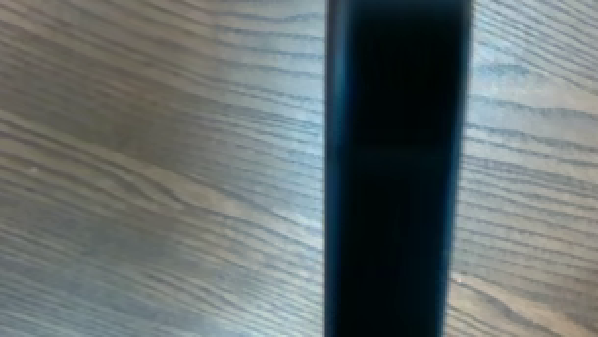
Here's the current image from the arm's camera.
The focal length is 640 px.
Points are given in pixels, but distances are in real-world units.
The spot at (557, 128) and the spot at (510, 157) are 3 centimeters apart.
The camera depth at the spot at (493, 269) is 36 centimeters.
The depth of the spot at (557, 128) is 35 centimeters.
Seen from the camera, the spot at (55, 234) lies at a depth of 33 centimeters.
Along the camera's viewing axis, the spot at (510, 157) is 35 centimeters out.
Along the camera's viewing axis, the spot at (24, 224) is 33 centimeters out.
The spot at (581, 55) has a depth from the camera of 35 centimeters.
